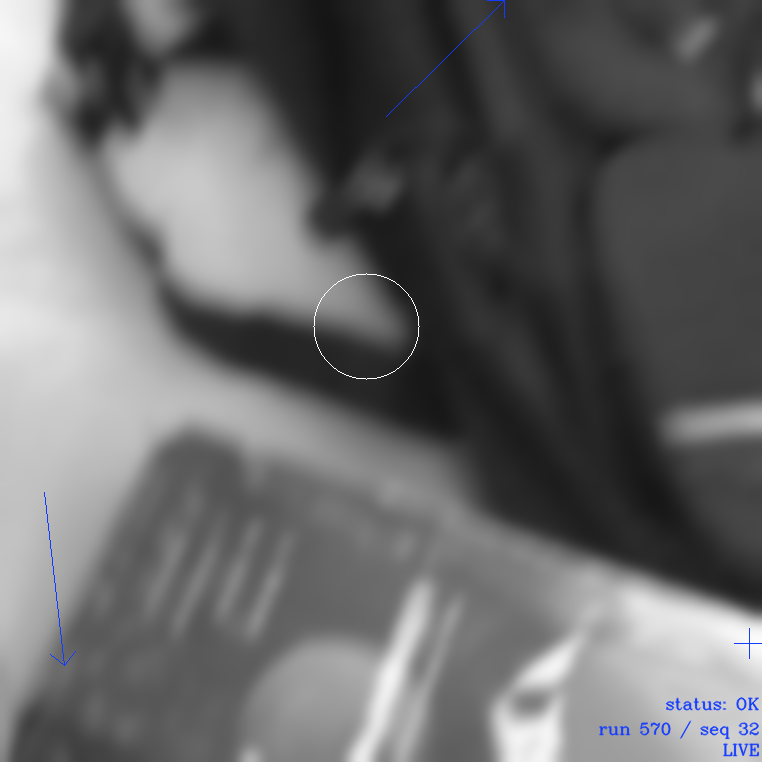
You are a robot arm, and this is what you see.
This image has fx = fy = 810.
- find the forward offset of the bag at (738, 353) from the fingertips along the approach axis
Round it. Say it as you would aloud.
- Eighteen centimetres.
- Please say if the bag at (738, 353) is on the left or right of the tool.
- Right.
